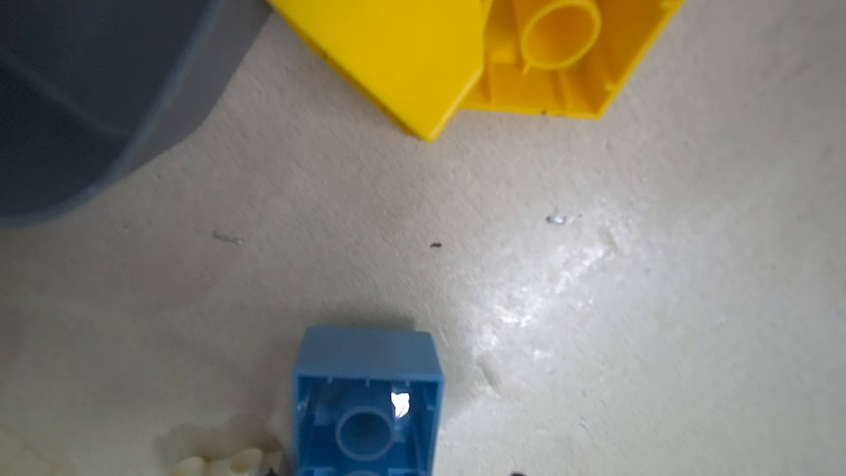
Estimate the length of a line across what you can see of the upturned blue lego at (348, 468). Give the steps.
Real size ≈ 3.1 cm
Edges: (294, 468), (432, 468)
Size in pixels = 432 - 294 = 138 px
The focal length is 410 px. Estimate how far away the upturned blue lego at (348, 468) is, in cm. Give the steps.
Depth = focal length × real size / size in pixels = 410 × 3.1 / 138 = 9.2 cm
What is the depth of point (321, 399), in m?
0.092
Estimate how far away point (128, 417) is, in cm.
11.0
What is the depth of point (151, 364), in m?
0.106
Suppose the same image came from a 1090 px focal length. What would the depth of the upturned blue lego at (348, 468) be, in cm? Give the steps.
Depth = focal length × real size / size in pixels = 1090 × 3.1 / 138 = 24.5 cm
